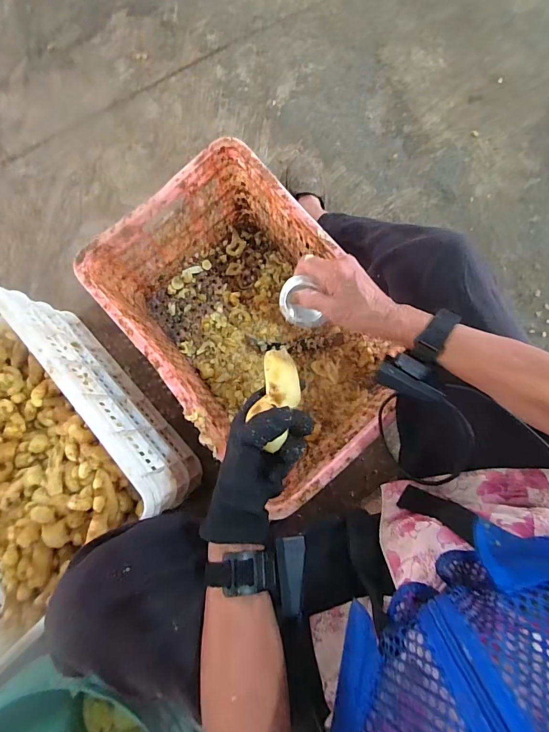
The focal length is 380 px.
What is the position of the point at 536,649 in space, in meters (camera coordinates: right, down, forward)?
(0.161, 0.171, 0.249)

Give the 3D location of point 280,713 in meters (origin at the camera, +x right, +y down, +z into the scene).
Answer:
(0.004, 0.299, 0.359)

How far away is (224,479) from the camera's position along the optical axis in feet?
1.294

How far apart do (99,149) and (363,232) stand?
740 millimetres

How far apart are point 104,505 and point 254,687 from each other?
0.390 metres

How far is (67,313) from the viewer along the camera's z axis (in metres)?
0.845

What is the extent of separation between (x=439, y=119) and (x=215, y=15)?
64.6cm

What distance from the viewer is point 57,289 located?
2.897 feet

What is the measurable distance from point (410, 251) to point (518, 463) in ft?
0.897

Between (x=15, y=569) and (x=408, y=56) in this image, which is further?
(x=408, y=56)

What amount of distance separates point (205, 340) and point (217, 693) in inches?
23.74

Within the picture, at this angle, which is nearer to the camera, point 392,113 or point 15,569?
point 15,569

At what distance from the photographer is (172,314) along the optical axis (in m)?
0.845

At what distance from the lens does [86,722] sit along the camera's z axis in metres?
0.687

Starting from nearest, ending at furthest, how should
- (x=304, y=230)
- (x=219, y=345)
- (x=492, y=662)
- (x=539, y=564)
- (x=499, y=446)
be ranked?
1. (x=492, y=662)
2. (x=539, y=564)
3. (x=499, y=446)
4. (x=304, y=230)
5. (x=219, y=345)

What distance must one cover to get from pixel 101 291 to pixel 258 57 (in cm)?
77.2

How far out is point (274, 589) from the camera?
39.4 cm

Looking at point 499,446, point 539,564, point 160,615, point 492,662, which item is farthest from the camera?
point 499,446

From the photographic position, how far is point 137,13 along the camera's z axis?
3.039 feet

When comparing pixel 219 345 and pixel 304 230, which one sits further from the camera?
pixel 219 345

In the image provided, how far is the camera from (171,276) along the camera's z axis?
32.79 inches

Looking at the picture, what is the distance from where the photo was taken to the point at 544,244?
822mm

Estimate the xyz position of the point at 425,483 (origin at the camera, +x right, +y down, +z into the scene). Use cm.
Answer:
(18.9, 14.1, 48.8)
